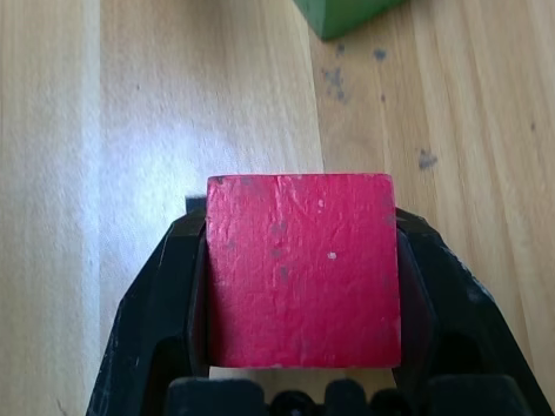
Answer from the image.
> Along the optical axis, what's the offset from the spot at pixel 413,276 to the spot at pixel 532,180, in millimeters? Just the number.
62
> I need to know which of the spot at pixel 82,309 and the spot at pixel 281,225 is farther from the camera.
spot at pixel 82,309
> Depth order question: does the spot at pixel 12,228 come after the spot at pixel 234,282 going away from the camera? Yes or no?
yes
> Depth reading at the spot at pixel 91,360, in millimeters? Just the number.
146
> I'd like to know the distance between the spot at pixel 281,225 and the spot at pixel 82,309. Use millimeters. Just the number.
85
